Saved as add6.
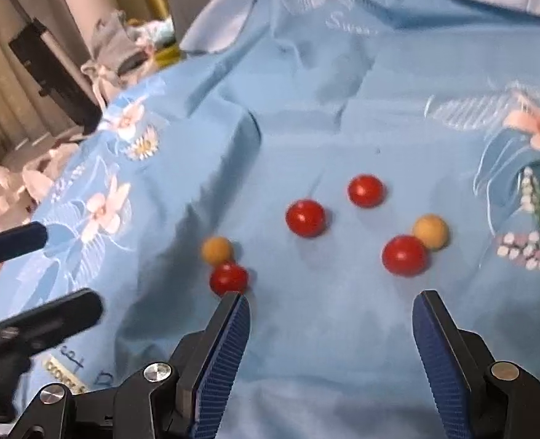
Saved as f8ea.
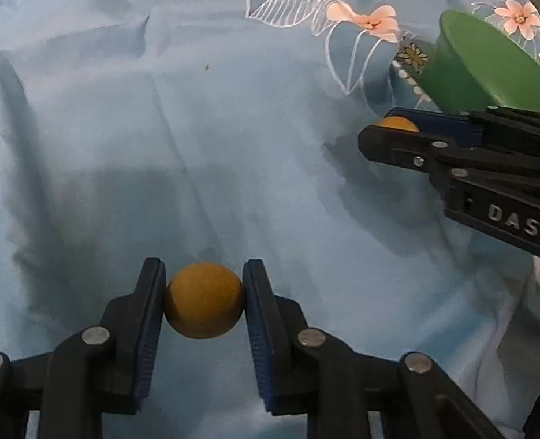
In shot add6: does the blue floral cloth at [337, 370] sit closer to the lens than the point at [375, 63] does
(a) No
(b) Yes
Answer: b
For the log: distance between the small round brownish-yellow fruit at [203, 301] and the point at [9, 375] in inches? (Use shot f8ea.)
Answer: 2 in
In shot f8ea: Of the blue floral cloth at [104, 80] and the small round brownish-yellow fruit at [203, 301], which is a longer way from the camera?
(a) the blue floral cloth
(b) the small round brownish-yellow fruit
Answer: a
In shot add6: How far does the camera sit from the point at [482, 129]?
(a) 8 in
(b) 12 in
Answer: b
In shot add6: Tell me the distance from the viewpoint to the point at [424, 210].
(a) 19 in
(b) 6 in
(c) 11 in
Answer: c
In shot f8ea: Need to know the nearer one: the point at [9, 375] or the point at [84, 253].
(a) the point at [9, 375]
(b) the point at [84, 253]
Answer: a
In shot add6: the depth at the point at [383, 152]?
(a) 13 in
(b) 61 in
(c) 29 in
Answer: a
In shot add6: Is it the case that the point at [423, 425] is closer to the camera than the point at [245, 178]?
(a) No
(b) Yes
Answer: b
